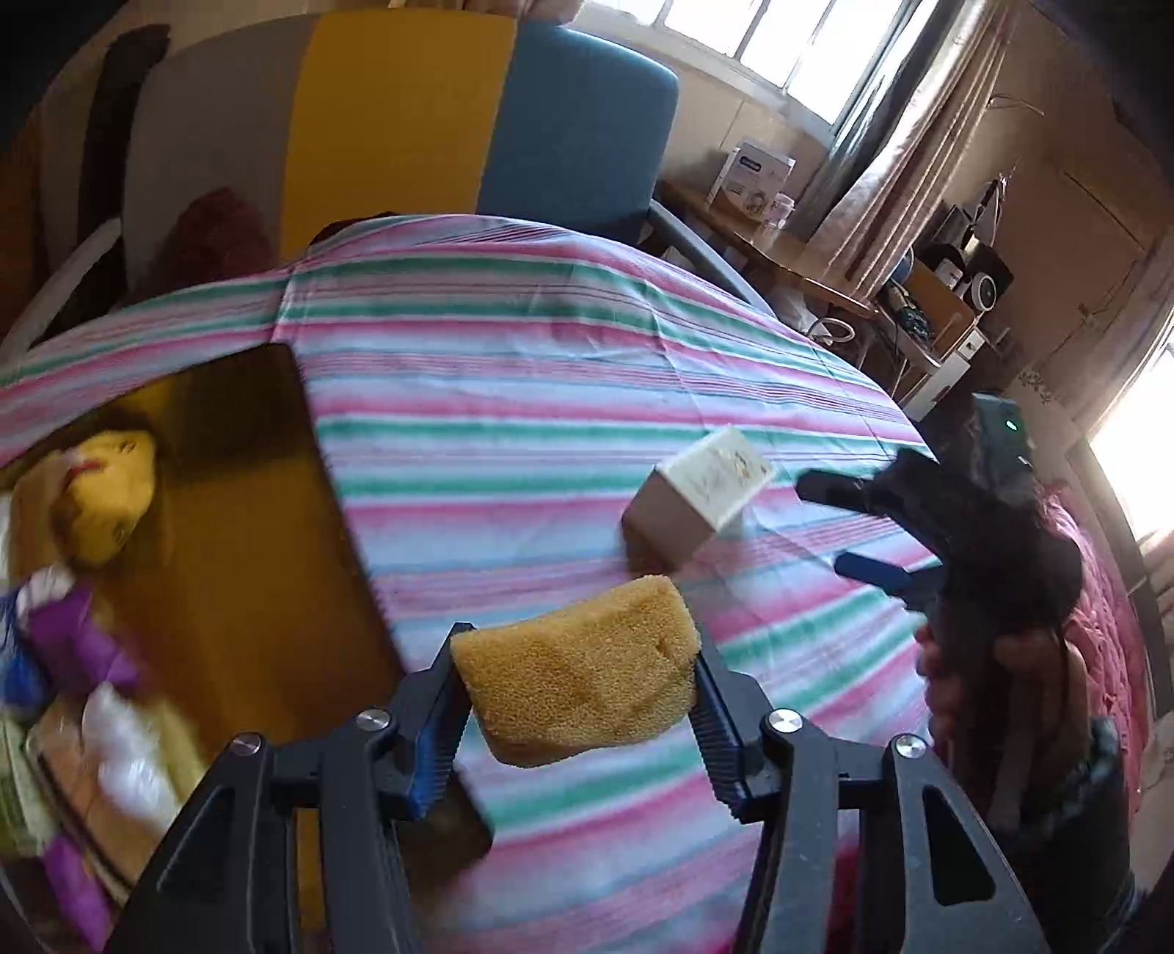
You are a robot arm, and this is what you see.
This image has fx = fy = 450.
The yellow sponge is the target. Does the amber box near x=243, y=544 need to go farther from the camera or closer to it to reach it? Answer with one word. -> closer
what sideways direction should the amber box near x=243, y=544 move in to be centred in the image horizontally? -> right
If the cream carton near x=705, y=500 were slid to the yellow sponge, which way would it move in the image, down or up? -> down
